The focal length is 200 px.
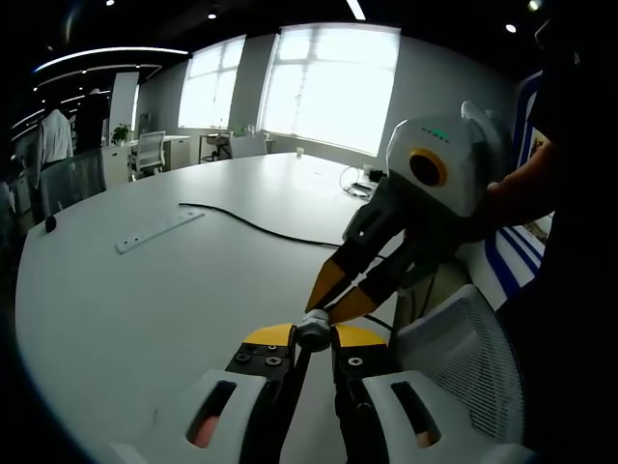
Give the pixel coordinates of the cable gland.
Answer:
[314, 330]

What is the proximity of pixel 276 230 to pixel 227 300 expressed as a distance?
0.885 ft

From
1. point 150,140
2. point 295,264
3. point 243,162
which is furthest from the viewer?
point 150,140

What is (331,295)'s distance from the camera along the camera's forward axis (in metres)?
0.16

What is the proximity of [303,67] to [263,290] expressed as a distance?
2.93 m

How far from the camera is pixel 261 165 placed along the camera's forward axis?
4.073ft

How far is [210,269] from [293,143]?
8.295 feet

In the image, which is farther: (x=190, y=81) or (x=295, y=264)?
(x=190, y=81)

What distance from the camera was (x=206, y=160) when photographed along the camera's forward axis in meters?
2.95

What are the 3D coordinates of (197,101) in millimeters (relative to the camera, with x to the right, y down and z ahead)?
(-2338, -2709, 3004)

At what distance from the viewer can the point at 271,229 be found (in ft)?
1.82

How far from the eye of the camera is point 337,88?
6.744 feet

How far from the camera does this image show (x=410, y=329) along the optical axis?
281 millimetres

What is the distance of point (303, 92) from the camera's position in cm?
224.3

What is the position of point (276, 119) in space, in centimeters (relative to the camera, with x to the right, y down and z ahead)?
(-51.5, -164.1, 255.5)

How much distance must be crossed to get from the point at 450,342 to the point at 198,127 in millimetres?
4518

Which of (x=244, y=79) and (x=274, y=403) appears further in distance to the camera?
(x=244, y=79)

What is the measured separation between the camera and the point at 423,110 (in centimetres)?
163.6
